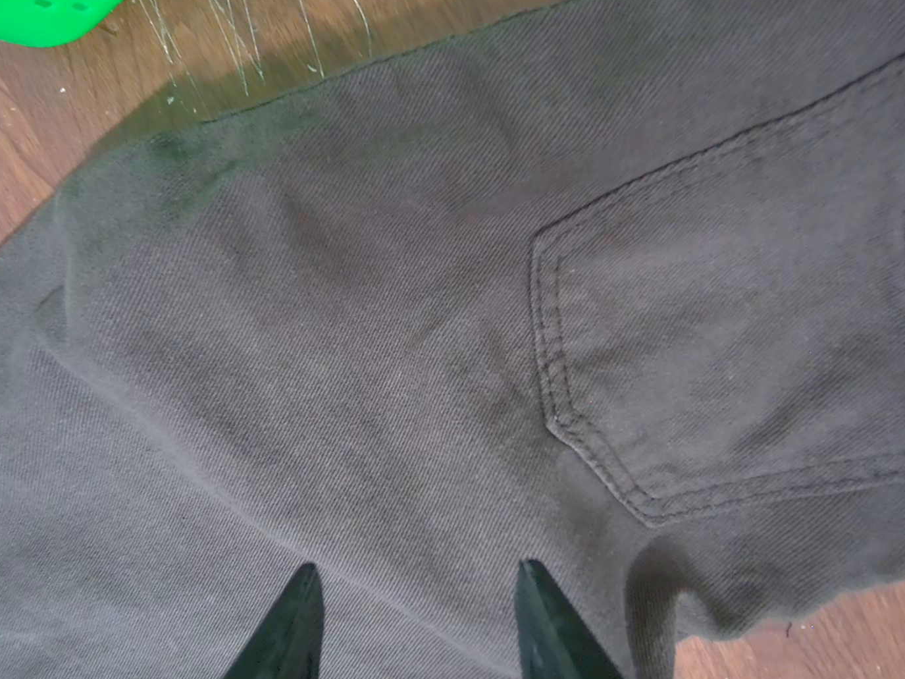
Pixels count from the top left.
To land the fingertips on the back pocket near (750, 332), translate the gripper 10.7 centimetres right, 2.3 centimetres up and 7.4 centimetres forward.
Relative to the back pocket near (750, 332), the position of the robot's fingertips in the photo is lower.
